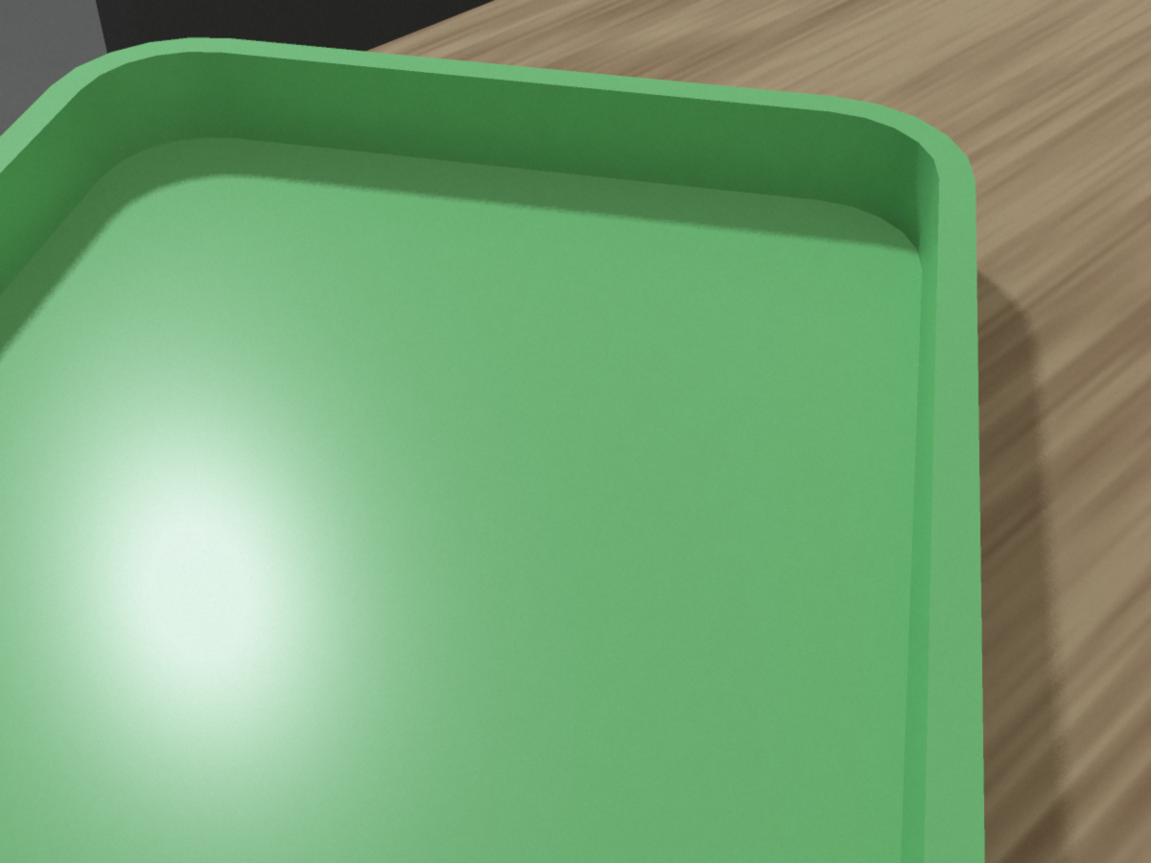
Between pixel (x=383, y=152) and pixel (x=79, y=413), the nearer to the camera turns out to be pixel (x=79, y=413).
Between pixel (x=519, y=176) and pixel (x=665, y=578), the nearer to the camera turns out to be pixel (x=665, y=578).
Between pixel (x=723, y=536) and pixel (x=911, y=182), the nearer to the camera turns out to be pixel (x=723, y=536).
Pixel (x=974, y=249) appears at a camera distance of 12 inches.
The 3D distance between pixel (x=911, y=182) and pixel (x=974, y=249) comes to 2 inches.
The segment joining pixel (x=665, y=578) and pixel (x=519, y=176) has a length of 6 inches.
